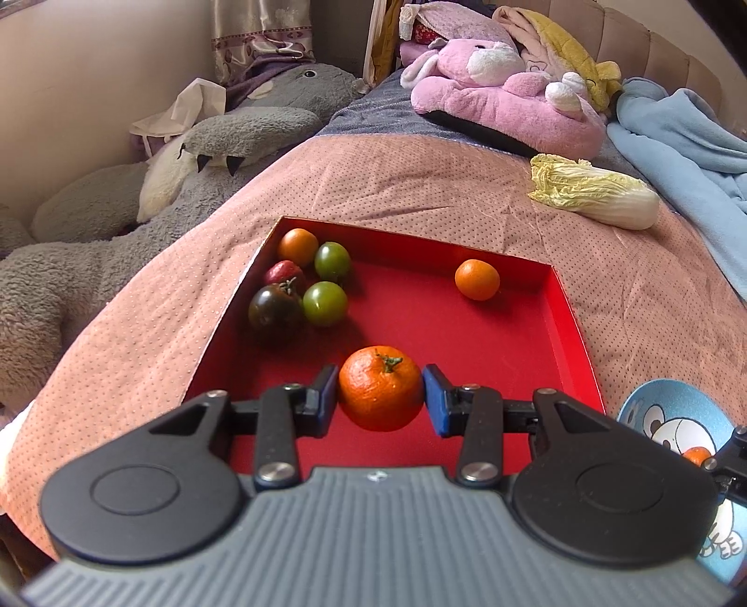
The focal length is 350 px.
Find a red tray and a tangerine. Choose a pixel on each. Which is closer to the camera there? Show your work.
Red tray: pixel (517, 342), depth ≈ 24.9 cm
Tangerine: pixel (379, 380), depth ≈ 13.6 cm
Compare the depths: 13.6 < 24.9
Closer: tangerine
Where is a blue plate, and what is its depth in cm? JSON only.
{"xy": [652, 413], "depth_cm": 20.9}
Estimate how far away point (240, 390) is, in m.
0.189
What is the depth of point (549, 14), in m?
1.165
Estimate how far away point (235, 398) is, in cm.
18.4
